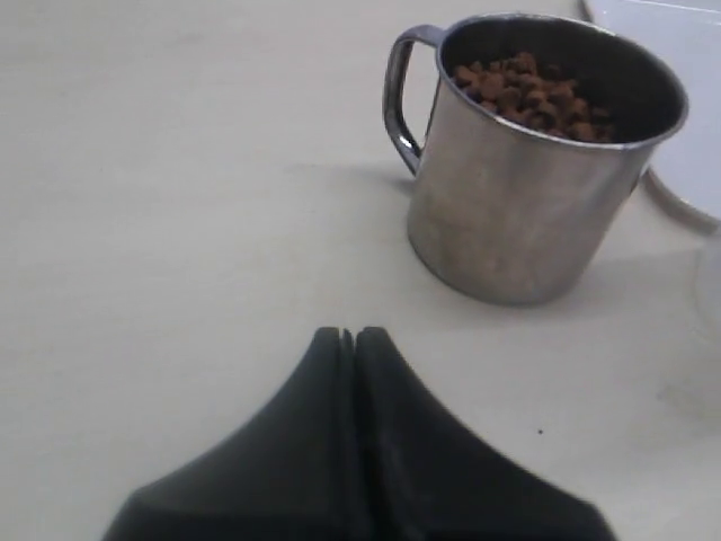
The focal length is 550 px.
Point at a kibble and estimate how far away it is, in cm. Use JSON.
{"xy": [519, 88], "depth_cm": 19.6}
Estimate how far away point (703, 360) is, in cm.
20.7
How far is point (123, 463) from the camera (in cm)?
16.4
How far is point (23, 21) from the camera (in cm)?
33.2
